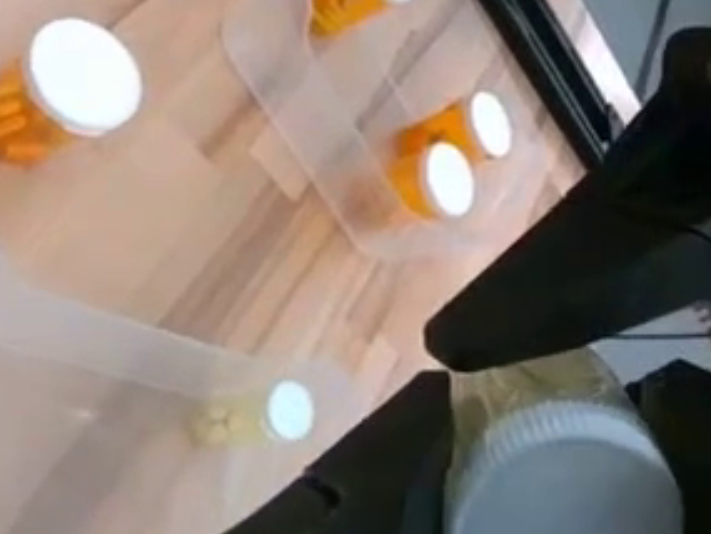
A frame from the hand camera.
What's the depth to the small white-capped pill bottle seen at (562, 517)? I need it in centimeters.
8.8 cm
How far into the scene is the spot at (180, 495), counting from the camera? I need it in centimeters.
41.3 cm
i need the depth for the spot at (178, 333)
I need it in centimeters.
43.2 cm
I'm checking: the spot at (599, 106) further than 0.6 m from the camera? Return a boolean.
true
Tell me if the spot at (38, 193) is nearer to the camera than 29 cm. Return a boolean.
false
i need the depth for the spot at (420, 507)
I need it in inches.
3.1 in
